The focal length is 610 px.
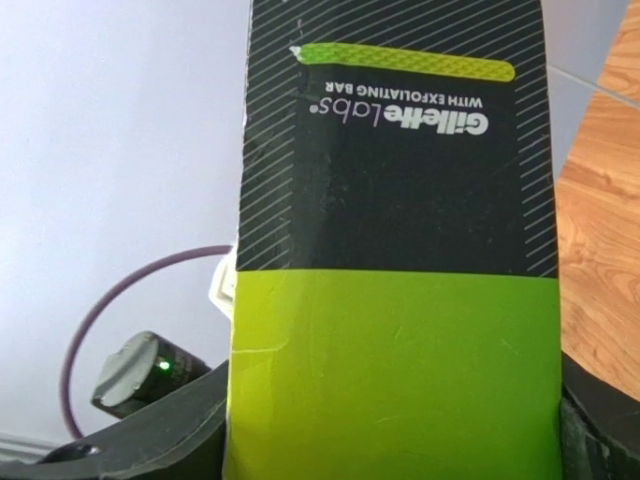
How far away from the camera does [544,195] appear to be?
3.91 inches

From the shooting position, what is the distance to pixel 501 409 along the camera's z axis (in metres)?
0.091

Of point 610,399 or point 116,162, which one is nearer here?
point 610,399

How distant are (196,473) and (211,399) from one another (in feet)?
0.061

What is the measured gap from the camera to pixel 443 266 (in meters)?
0.097

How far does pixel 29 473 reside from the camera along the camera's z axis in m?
0.047

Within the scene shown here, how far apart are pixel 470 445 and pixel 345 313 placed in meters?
0.028

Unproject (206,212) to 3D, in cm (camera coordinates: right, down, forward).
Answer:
(-14.3, -3.4, 80.5)

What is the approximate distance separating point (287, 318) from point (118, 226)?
745 mm

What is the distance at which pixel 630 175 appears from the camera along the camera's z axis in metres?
0.609

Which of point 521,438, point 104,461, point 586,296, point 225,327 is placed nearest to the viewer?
point 104,461

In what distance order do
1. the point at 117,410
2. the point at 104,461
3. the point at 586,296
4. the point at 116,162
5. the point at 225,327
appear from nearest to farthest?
the point at 104,461
the point at 117,410
the point at 586,296
the point at 116,162
the point at 225,327

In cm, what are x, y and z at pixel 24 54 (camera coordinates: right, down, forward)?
(-32.7, -20.7, 73.0)

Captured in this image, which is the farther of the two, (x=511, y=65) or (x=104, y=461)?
(x=511, y=65)

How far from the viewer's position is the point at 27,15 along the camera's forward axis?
2.358 feet

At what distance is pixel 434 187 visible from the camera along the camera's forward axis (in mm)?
100

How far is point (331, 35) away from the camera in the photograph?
10.8 cm

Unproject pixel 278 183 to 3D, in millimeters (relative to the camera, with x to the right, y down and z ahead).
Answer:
(-6, -9, 101)

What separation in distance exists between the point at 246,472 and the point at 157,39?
0.721 metres

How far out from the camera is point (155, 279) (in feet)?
2.709

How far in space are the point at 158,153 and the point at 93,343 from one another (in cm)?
27.2

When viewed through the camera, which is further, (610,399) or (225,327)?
(225,327)
